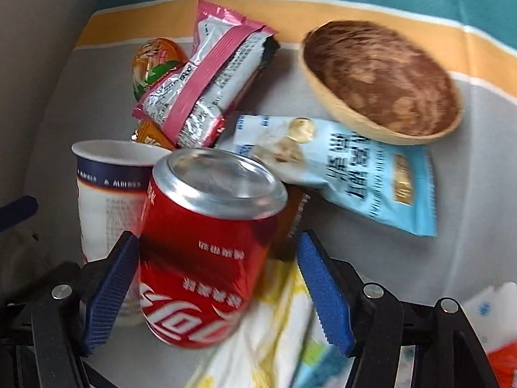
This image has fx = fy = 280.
[request] Along the viewing direction, how far away is the yogurt cup?
[reply] Approx. 0.124m.
[request] Could you tell me the width of the red can?
[reply] Approx. 0.054m.
[request] Can you estimate how far the yogurt cup at (105,198) is from the red can at (208,249)?
[reply] Approx. 0.056m.
